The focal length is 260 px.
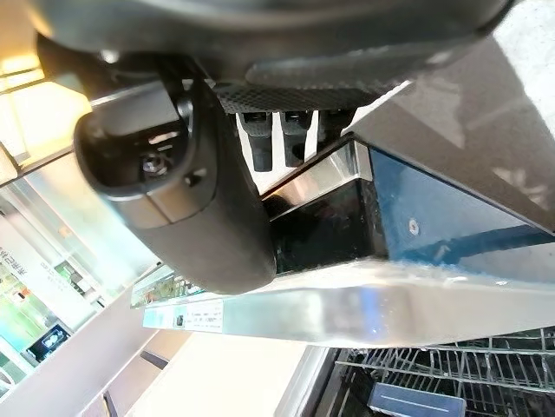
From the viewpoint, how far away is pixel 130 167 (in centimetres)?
6.3

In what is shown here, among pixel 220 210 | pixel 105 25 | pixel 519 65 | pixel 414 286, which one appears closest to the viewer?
pixel 105 25

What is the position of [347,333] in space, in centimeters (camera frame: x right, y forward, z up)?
(2.8, 10.6, -4.7)

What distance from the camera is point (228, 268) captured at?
3.35 inches

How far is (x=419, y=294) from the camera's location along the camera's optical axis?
0.099 meters

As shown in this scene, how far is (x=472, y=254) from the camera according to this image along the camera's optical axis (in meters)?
0.118

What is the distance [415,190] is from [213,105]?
3.32 inches

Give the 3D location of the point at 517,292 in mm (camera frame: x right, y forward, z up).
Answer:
(128, 139, -40)

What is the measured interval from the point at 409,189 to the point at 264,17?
84 mm

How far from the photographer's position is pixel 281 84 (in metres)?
0.060

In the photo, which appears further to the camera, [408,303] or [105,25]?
[408,303]

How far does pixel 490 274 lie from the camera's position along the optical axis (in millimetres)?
120

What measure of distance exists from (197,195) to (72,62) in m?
0.035

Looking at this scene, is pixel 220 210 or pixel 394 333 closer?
pixel 220 210

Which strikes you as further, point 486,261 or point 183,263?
point 486,261

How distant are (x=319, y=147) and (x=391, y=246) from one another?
0.050 metres

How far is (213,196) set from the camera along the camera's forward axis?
0.065 metres

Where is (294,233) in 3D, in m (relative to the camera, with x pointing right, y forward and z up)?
(0.007, 0.101, -0.006)

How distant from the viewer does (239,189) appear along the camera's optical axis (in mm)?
75

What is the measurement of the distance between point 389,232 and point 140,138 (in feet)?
0.267

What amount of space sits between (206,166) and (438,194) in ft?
0.335

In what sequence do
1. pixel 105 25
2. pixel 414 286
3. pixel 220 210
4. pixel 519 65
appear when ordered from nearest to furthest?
1. pixel 105 25
2. pixel 220 210
3. pixel 414 286
4. pixel 519 65

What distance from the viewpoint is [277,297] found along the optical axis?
0.125 metres
